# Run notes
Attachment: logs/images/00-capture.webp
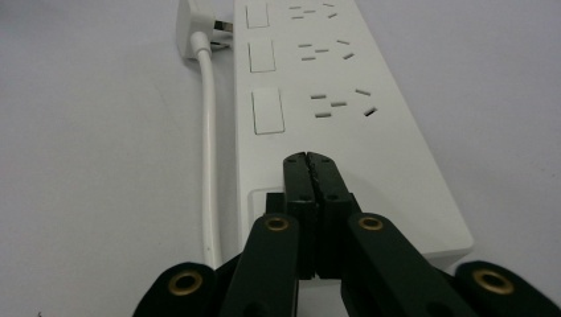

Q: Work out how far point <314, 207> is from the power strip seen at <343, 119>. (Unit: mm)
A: 69 millimetres
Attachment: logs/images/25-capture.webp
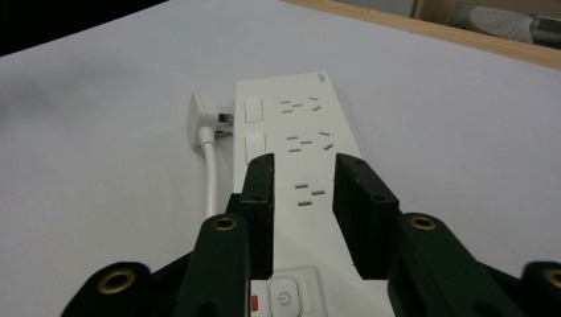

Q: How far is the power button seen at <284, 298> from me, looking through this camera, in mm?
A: 128 millimetres
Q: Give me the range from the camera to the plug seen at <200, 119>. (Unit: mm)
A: 216 millimetres
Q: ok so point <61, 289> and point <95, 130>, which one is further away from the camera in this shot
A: point <95, 130>
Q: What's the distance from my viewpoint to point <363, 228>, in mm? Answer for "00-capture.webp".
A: 69 millimetres
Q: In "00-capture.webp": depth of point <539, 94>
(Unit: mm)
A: 177 millimetres
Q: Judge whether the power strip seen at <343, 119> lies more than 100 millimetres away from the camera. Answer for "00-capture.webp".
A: yes
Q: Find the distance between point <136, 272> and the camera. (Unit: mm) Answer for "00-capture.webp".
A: 120 millimetres
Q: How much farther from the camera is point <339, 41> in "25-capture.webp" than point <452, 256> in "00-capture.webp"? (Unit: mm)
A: 254 millimetres
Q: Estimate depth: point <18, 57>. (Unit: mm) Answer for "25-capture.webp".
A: 383 millimetres
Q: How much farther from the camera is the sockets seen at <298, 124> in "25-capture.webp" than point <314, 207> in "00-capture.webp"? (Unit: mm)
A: 136 millimetres
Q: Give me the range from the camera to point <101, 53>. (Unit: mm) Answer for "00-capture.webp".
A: 209 millimetres
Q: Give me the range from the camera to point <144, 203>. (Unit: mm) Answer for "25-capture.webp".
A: 203 millimetres
